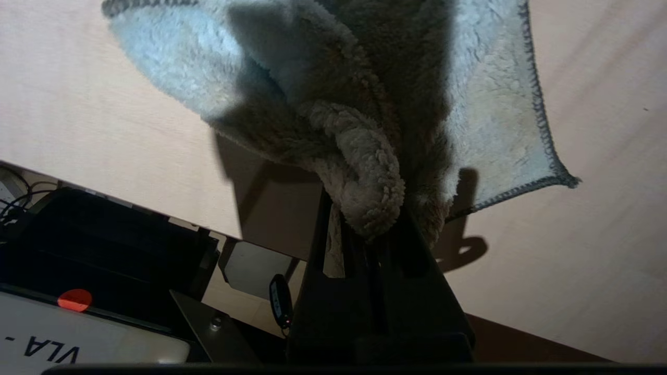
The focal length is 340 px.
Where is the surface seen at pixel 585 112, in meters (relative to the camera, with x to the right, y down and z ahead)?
(0.123, -0.037, 0.162)

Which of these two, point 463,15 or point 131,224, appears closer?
point 463,15

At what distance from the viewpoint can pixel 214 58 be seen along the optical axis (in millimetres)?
127

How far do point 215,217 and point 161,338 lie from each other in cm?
14.5

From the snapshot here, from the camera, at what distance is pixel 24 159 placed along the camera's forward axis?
6.30 inches

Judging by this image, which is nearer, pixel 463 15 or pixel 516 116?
pixel 463 15

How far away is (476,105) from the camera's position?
15.3cm

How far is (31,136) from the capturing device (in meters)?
0.156

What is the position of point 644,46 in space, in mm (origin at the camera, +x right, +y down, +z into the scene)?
(139, -64, 150)

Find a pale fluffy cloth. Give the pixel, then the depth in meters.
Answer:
(365, 99), 0.129 meters

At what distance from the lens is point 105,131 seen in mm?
156

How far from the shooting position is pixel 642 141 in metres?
0.170

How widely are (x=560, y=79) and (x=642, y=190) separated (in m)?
0.086

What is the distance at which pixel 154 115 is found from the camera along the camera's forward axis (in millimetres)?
154

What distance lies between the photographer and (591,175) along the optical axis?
177 millimetres

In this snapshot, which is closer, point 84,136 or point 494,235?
point 84,136

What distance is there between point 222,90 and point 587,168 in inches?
7.24

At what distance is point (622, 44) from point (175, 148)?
0.690 ft
